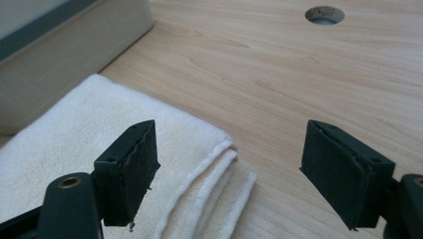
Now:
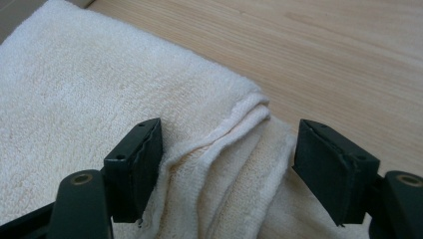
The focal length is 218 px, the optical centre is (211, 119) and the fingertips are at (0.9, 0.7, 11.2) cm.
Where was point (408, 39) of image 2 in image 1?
[338, 104]
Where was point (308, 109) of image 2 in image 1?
[269, 154]
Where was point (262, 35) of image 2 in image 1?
[238, 97]
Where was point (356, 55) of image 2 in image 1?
[303, 114]
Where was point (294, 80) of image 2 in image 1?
[260, 132]
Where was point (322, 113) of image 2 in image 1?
[278, 157]
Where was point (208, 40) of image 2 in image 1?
[197, 99]
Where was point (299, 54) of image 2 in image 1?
[264, 112]
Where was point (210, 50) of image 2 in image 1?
[199, 107]
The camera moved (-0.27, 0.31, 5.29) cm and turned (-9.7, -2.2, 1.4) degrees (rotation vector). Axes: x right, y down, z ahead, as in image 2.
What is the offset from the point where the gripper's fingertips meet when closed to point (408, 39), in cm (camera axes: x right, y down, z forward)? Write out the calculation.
Same point in image 1: (338, 104)
Lens distortion: small
Without the rotation = (338, 104) rotated by (9.7, 2.2, -1.4) degrees = (352, 62)
Parallax in x = 352 - 408 = -56 px
Pixels from centre = 352 - 211 = 141 px
Depth = (focal length * move right - pixels from centre * move ahead) / parallax = (218 * (-0.27) - 141 * 5.29) / (-56) = (-58.86 - 745.89) / (-56) = -804.75 / (-56) = 14.4 cm
Right of the camera ≈ 13.2 cm
Down from the camera ≈ -5.3 cm
Offset = (right, down, depth) - fingertips = (13.2, -5.3, 14.4) - (0.9, 0.7, 11.2) = (12.3, -6.0, 3.2) cm
If I closed now, would that point be between the fingertips? no
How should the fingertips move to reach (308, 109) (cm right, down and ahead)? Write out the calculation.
Same point in image 1: (269, 154)
Lens distortion: small
Without the rotation = (269, 154) rotated by (9.7, 2.2, -1.4) degrees = (278, 115)
Parallax in x = 278 - 308 = -30 px
Pixels from centre = 278 - 211 = 67 px
Depth = (focal length * move right - pixels from centre * move ahead) / parallax = (218 * (-0.27) - 67 * 5.29) / (-30) = (-58.86 - 354.43) / (-30) = -413.29 / (-30) = 13.8 cm
Right of the camera = (x - centre x) * depth / focal length = (308 - 211) * 13.8 / 218 = 6.1 cm
Down from the camera = (y - centre y) * depth / focal length = (109 - 119) * 13.8 / 218 = -0.6 cm
Offset = (right, down, depth) - fingertips = (6.1, -0.6, 13.8) - (0.9, 0.7, 11.2) = (5.2, -1.3, 2.6) cm
If I closed now, would that point be between the fingertips? no
